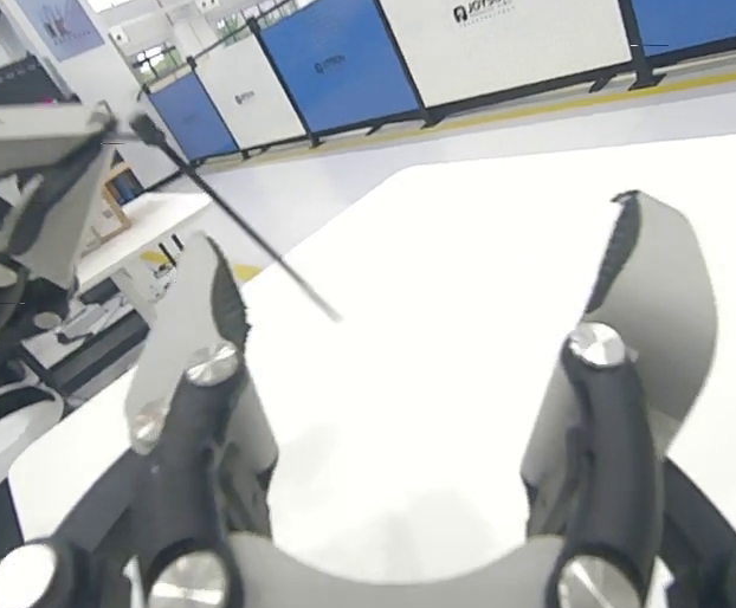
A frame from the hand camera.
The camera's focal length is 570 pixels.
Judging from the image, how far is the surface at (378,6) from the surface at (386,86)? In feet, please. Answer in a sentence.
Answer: The distance of the surface at (378,6) from the surface at (386,86) is about 1.7 feet.
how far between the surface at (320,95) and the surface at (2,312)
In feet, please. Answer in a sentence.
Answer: Measured point to point, the surface at (320,95) and the surface at (2,312) are 12.8 feet apart.
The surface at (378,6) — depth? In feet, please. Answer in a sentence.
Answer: Judging by eye, the surface at (378,6) is 9.5 feet from the camera.
